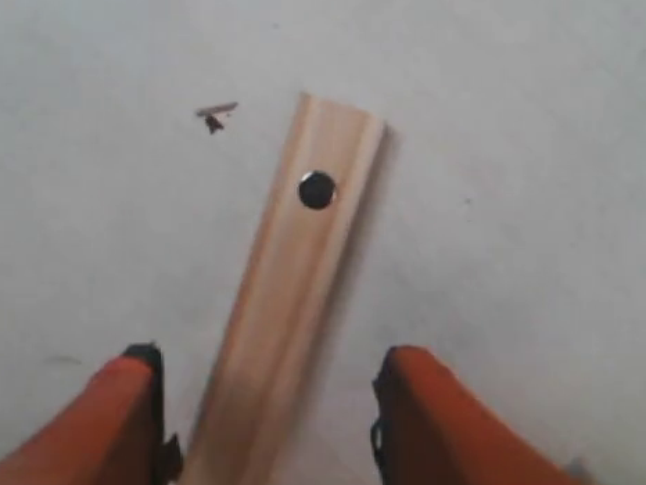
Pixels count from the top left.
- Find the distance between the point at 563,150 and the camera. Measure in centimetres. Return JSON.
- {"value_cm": 14.5}
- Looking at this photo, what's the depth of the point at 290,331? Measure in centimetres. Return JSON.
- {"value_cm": 14.2}
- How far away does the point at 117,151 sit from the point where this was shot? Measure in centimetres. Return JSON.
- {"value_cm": 13.8}
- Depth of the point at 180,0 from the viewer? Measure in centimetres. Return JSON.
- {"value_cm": 13.3}
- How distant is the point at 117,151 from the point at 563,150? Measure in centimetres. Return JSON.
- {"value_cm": 9.2}
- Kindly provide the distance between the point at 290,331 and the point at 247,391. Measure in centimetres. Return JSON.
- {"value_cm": 1.6}
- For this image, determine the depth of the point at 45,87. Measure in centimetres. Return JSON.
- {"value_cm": 13.5}
